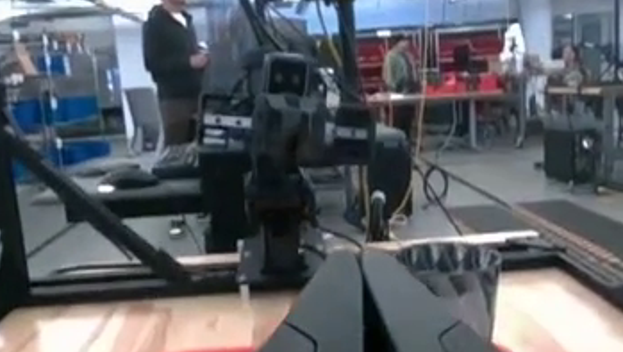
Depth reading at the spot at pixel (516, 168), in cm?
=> 488 cm.
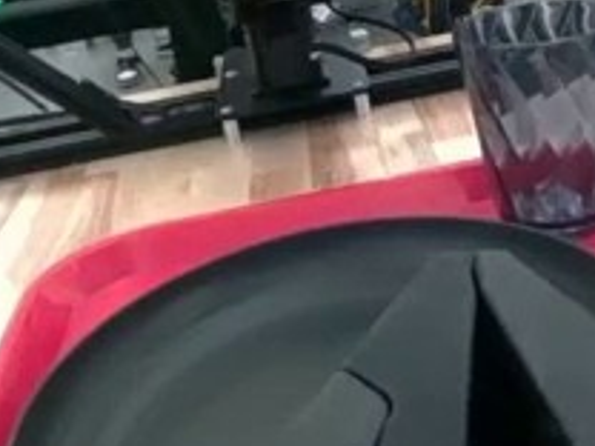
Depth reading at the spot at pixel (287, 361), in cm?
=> 43 cm.
